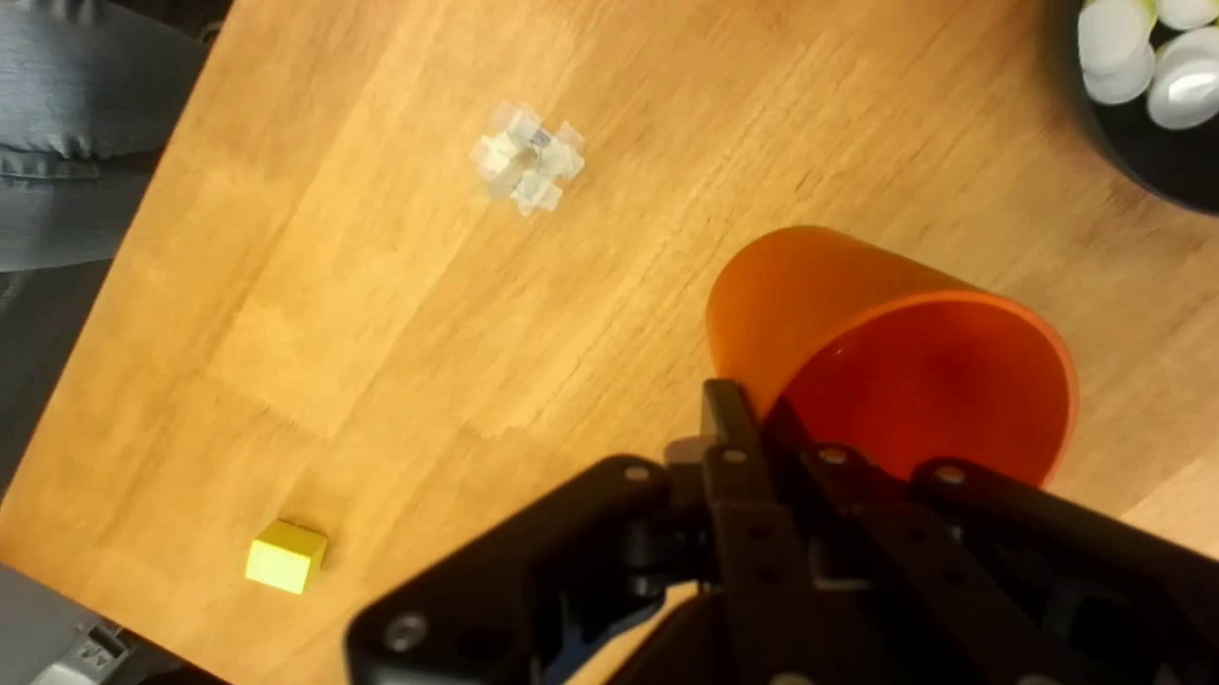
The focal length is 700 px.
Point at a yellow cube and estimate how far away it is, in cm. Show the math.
Pixel: (289, 548)
Edge pixels: (252, 545), (318, 567)
Span in the image = √((318 - 252)² + (567 - 545)²) = 70 px
Real span ≈ 3.9 cm
Distance = focal length × real span / span in the image = 700 × 3.9 / 70 = 39.0 cm
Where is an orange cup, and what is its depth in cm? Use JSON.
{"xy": [920, 369], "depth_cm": 20.2}
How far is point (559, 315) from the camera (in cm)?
36.9
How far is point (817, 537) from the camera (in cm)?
12.5
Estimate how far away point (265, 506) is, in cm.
42.7
